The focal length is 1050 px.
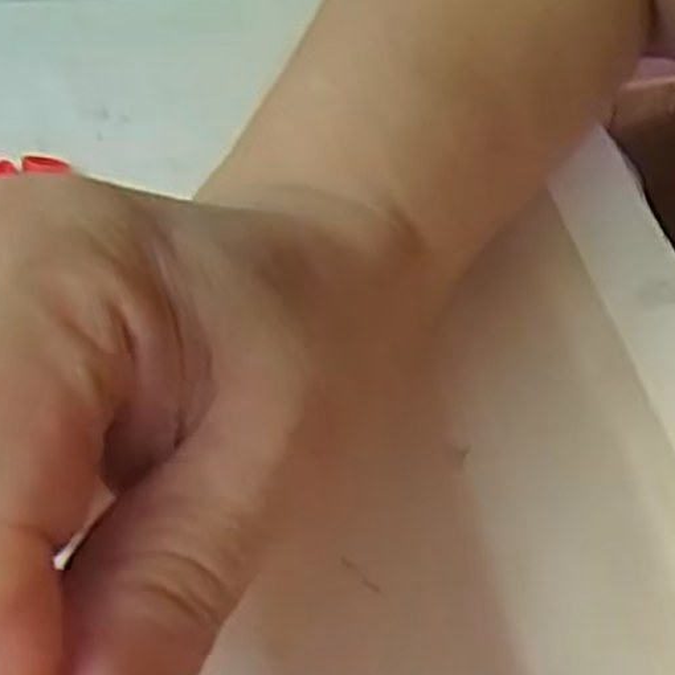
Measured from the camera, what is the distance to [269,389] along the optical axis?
14.2 cm

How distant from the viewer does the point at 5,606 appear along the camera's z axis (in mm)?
108

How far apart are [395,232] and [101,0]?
0.686 ft

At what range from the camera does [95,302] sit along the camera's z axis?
4.96 inches

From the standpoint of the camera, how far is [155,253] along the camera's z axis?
0.135m

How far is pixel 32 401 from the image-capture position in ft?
0.379

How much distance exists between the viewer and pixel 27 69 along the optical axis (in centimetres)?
32.9

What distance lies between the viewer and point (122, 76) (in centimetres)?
32.6

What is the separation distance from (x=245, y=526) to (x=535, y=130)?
0.473ft

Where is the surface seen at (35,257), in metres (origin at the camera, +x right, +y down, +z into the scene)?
(-0.035, -0.009, 0.124)

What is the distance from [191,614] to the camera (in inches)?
4.96

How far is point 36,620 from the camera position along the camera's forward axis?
0.109 meters

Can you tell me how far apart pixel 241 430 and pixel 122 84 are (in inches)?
8.32

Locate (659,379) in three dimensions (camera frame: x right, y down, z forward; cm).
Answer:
(7.7, 1.0, 24.8)

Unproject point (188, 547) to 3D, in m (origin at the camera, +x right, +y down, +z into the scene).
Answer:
(-0.018, 0.026, 0.128)
